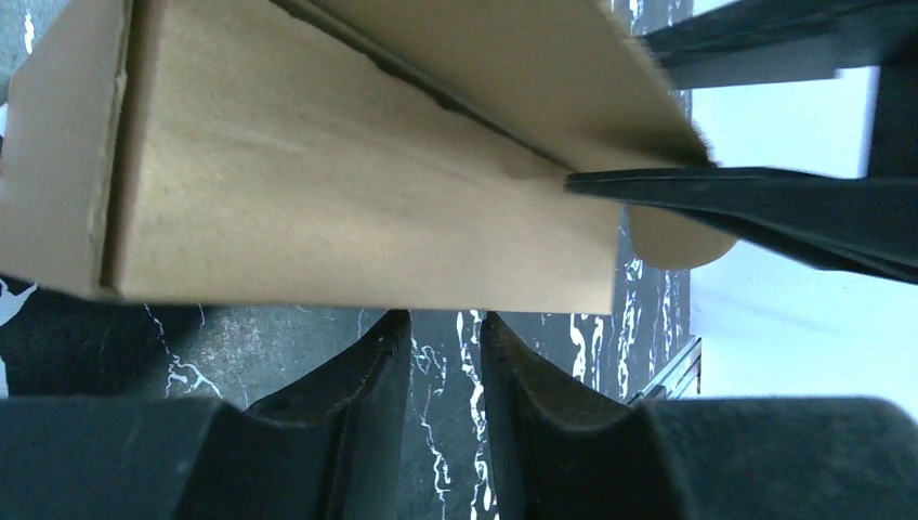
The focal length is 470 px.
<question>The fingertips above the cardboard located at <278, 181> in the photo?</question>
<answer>No.</answer>
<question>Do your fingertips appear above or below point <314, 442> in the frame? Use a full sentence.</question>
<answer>In the frame, the fingertips are above point <314, 442>.</answer>
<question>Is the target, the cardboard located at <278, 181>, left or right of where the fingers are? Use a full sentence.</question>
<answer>To line up with the cardboard located at <278, 181>, the gripper must shift left.</answer>
